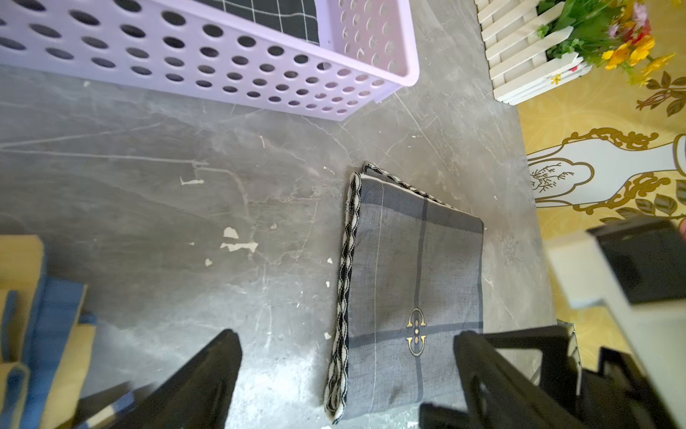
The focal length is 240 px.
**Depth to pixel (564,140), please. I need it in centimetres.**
Looks like 52.9 cm.

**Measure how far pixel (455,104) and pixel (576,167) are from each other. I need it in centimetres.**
Around 36.5 cm, point to point.

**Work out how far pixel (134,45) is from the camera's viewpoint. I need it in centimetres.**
Somewhere near 11.2 cm.

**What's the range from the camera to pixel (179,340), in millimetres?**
Looks like 141 mm.

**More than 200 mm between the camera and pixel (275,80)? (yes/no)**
no

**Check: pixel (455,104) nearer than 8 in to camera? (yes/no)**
no

